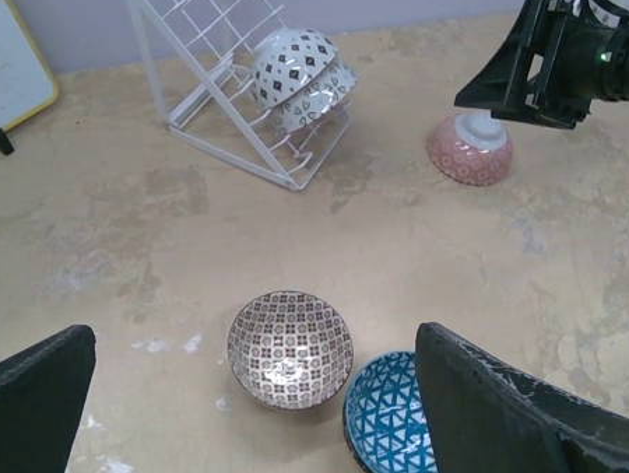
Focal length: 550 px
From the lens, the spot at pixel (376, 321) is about 23 in away.
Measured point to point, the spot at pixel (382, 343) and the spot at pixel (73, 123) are 19 in apart.
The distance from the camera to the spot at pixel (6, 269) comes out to 22 in.
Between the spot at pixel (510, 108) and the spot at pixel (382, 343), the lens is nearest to the spot at pixel (510, 108).
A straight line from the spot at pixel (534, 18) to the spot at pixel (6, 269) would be 22 in long.
